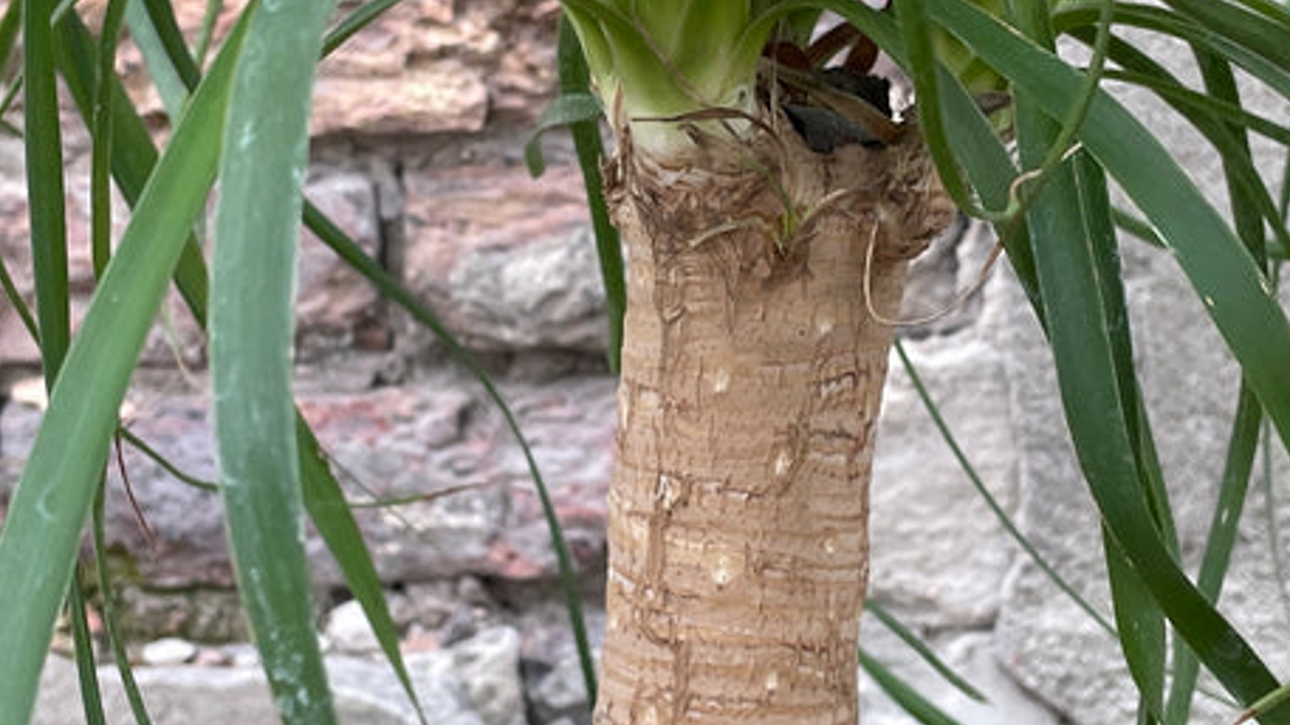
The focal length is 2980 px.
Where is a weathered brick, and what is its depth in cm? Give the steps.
Pixel: (382, 469)
Endpoints: (9, 480), (602, 475)
Apparent span = √((602 - 9)² + (480 - 475)²) = 593 px
Real span ≈ 20.2 cm
Distance from the camera = focal length × real span / apparent span = 2980 × 20.2 / 593 = 101.5 cm
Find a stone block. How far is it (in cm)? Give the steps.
Pixel: (944, 492)
Endpoints: (938, 627), (955, 331)
Apparent span = √((955 - 938)² + (627 - 331)²) = 296 px
Real span ≈ 9.9 cm
Distance from the camera = focal length × real span / apparent span = 2980 × 9.9 / 296 = 99.7 cm
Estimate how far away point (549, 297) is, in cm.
101.3
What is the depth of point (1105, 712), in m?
0.982
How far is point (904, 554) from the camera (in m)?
0.995
